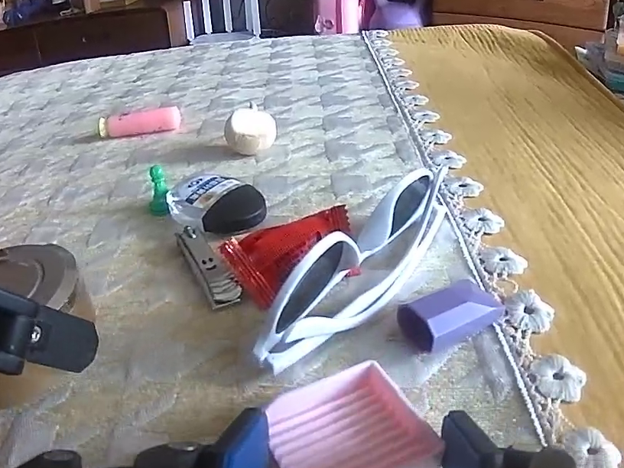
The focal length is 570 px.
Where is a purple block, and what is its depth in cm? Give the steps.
Pixel: (450, 323)
Edge pixels: (404, 336), (494, 297)
Span in the image = sqrt((494 - 404)^2 + (336 - 297)^2) = 98 px
Physical span ≈ 3.7 cm
Depth = focal length * physical span / span in the image = 570 * 3.7 / 98 = 21.5 cm
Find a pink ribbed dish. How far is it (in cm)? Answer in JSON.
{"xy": [351, 433], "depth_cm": 14.5}
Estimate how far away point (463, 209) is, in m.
0.28
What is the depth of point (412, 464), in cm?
14.0
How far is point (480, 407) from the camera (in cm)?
18.4
